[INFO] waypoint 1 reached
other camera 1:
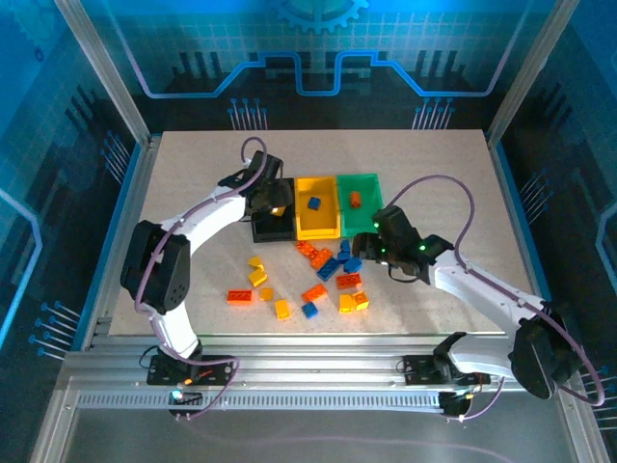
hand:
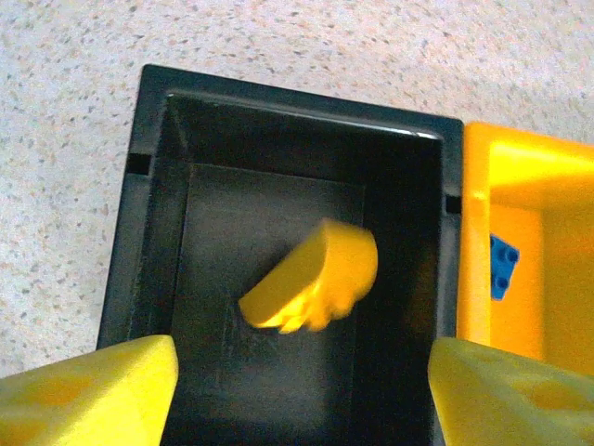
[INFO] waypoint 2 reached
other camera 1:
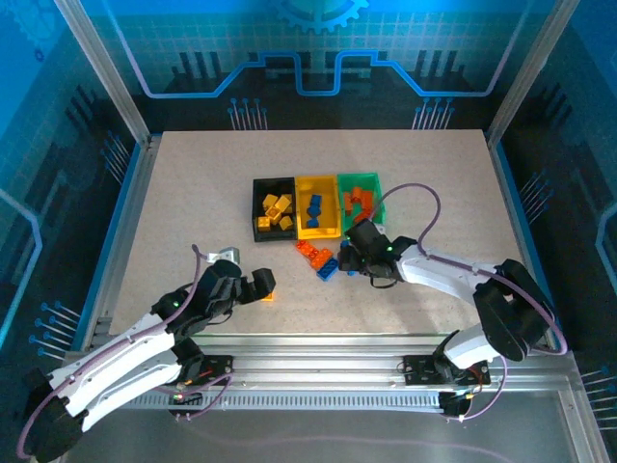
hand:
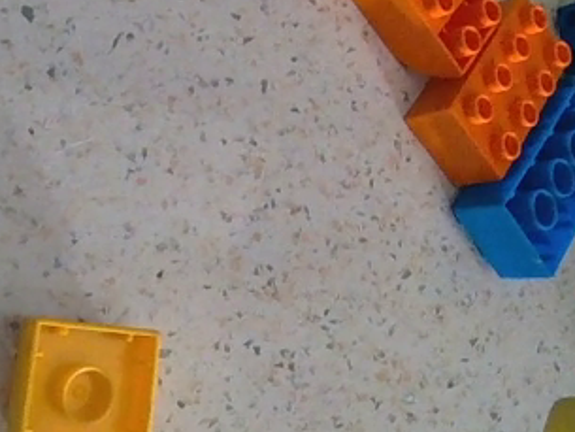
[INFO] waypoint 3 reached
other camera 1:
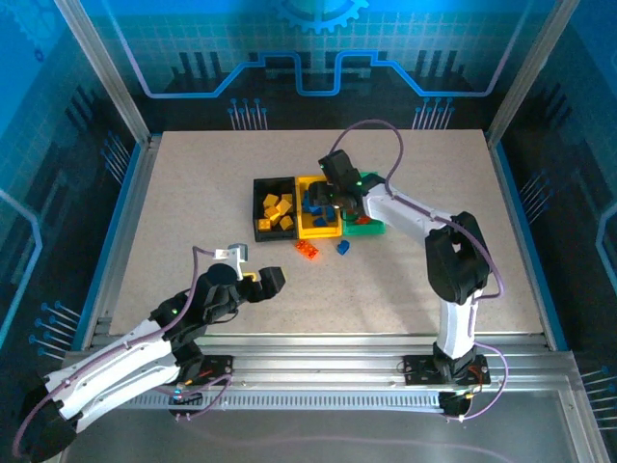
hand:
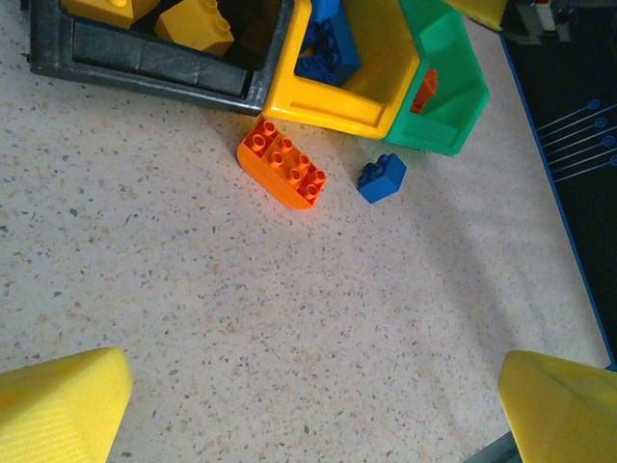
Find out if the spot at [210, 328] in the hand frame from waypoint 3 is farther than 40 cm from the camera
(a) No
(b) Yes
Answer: (a) No
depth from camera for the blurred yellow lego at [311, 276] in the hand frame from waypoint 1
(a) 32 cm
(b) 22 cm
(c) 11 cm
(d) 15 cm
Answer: (d) 15 cm
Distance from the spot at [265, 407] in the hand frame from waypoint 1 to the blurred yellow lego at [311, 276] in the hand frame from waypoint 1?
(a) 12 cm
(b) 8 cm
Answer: (b) 8 cm
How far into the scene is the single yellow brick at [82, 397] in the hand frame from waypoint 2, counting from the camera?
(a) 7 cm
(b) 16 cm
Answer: (b) 16 cm
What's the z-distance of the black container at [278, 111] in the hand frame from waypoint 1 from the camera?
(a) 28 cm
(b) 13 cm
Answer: (b) 13 cm
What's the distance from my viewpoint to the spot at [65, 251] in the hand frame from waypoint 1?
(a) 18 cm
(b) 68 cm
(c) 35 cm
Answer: (a) 18 cm
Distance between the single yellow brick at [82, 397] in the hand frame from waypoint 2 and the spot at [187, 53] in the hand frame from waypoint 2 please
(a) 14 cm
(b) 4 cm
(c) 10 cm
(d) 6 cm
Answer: (c) 10 cm
